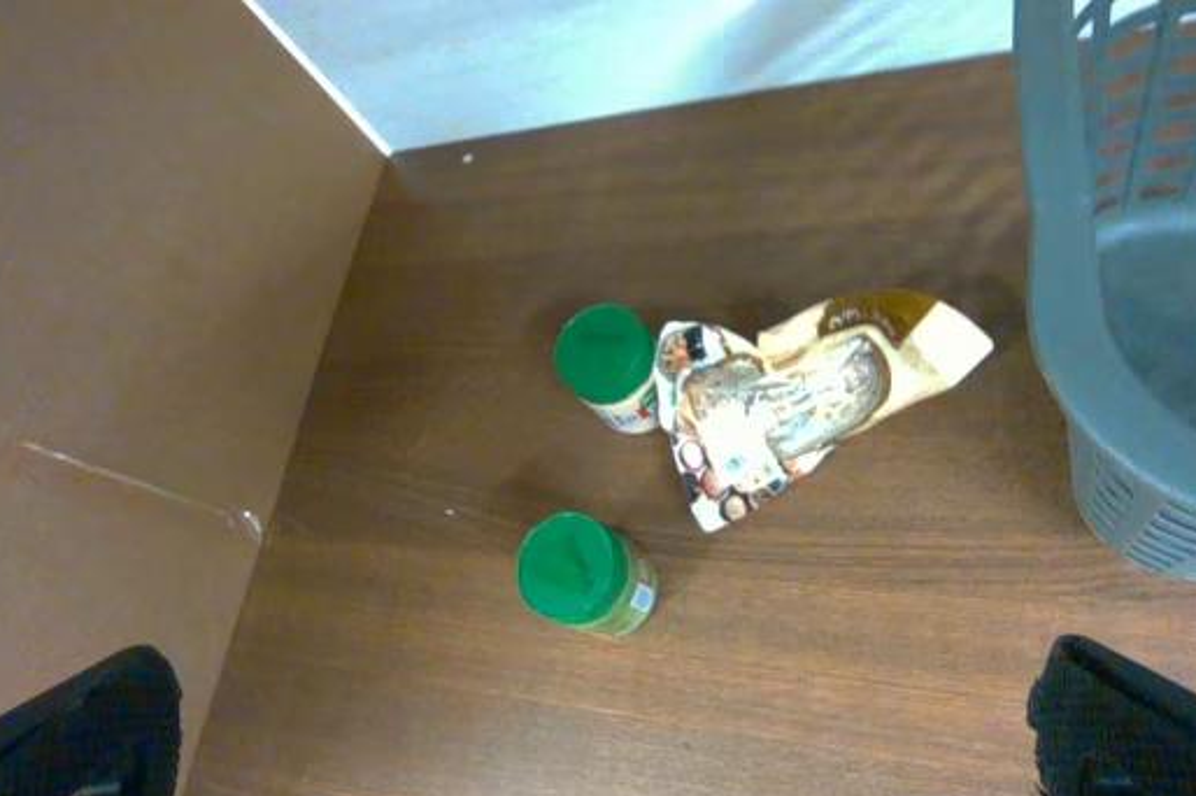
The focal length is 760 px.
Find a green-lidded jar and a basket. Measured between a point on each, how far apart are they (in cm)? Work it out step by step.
Green-lidded jar: at (589, 580), depth ≈ 45.2 cm
Basket: at (1169, 136), depth ≈ 42.6 cm
Difference across the image ≈ 42.0 cm
Depth difference = 45.2 - 42.6 = 2.6 cm
Total distance = √(difference across the image² + depth difference²) = √(42.0² + 2.6²) = 42.1 cm
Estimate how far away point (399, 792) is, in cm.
53.5
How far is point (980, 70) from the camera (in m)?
0.586
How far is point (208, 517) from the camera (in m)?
0.617
